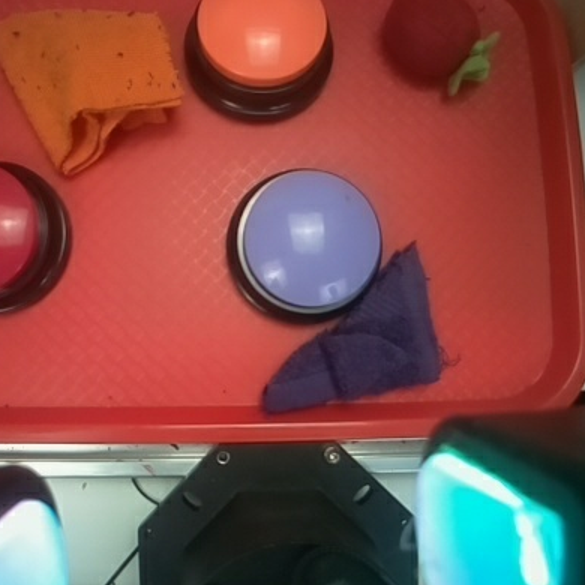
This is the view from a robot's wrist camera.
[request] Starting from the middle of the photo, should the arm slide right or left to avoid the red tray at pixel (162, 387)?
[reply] Right.
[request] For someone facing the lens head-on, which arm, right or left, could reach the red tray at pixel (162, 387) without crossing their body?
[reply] Right.
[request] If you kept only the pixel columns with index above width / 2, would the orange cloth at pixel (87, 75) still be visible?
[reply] No.
